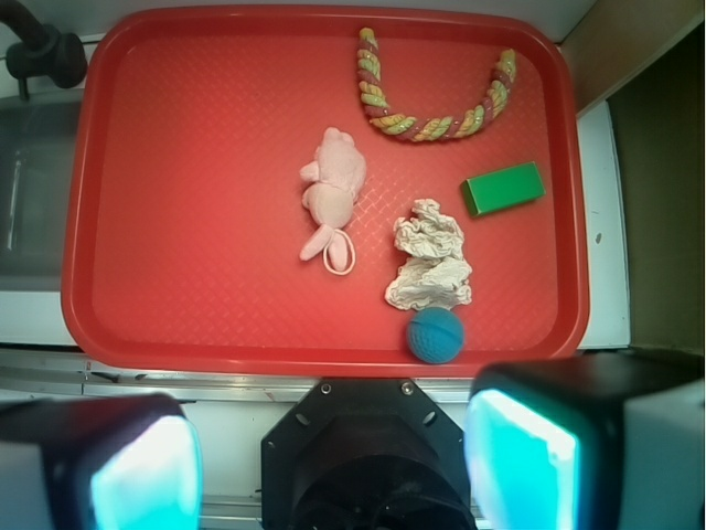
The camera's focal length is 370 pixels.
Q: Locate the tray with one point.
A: [199, 166]
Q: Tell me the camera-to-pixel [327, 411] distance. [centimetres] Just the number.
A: 26.1
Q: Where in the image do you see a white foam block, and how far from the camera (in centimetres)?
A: not in the image
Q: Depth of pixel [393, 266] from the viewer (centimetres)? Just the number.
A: 28.8
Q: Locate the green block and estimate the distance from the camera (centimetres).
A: [502, 188], 28.4 centimeters
